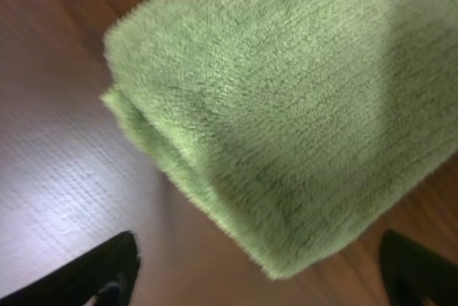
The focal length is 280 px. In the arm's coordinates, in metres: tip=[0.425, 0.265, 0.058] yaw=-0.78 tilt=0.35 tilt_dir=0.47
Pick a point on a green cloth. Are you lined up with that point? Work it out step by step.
Green cloth: pixel (296, 103)
Spot straight below the gripper: (246, 223)
Offset right in the picture ≈ 0.024 m
Offset up in the picture ≈ 0.054 m
Picture right, in the arm's axes = (cos(yaw), sin(yaw)) = (cos(-0.78), sin(-0.78)) = (0.711, -0.703)
Picture up, in the arm's axes = (-sin(yaw), cos(yaw)) = (0.703, 0.711)
Move = offset right × picture right + offset up × picture up = 0.024 × (0.711, -0.703) + 0.054 × (0.703, 0.711) = (0.055, 0.022) m
Target = tip + move = (0.425, 0.265) + (0.055, 0.022) = (0.480, 0.287) m
Distance to move = √(0.055² + 0.022²) = 0.059 m
Lined up (within 0.02 m)? 0.059 ≥ 0.02, so no
